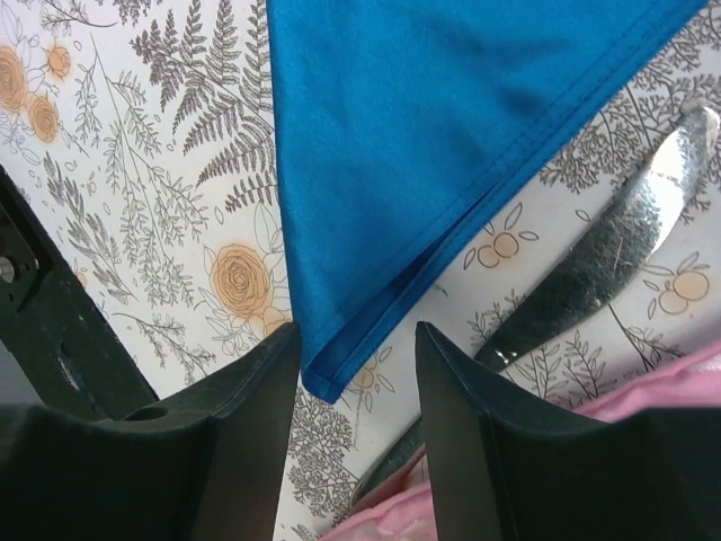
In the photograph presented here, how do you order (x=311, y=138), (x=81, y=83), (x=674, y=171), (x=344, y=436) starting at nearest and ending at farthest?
(x=674, y=171), (x=311, y=138), (x=344, y=436), (x=81, y=83)

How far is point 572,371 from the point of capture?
16.8cm

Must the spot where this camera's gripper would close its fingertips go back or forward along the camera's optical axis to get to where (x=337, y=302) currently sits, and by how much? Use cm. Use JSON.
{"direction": "forward", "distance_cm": 4.4}

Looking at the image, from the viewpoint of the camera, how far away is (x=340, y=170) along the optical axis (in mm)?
188

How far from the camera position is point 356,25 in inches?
6.86

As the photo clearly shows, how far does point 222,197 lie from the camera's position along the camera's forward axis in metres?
0.225

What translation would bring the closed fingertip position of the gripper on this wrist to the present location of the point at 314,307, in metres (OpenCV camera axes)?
(-0.019, -0.005, 0.047)

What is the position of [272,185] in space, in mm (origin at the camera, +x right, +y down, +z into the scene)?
(-42, -43, 210)

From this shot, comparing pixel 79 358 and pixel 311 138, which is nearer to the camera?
pixel 311 138

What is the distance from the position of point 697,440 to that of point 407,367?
17.0 centimetres

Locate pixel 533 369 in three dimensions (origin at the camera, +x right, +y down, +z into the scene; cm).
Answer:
(6.8, 3.7, 17.4)

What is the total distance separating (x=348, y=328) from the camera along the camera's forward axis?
19.7 centimetres

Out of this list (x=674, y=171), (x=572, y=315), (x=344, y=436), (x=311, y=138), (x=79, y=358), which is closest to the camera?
(x=674, y=171)

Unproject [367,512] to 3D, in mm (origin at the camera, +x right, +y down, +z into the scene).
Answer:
(3, 111, 207)

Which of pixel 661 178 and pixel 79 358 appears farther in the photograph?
pixel 79 358

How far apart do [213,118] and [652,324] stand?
208 mm

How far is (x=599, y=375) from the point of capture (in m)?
0.164

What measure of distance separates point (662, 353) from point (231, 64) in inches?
8.47

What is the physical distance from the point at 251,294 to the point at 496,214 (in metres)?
0.129

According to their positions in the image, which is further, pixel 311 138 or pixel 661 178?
pixel 311 138

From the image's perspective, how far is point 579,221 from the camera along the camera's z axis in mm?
156

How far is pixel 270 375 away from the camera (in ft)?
0.326

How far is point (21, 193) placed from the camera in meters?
0.304

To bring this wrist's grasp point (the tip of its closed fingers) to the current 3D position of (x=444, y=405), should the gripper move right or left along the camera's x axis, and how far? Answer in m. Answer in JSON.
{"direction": "right", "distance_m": 0.019}

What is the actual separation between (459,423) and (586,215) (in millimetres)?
107

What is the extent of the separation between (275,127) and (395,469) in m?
0.170

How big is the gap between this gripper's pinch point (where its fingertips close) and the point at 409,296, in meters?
0.045
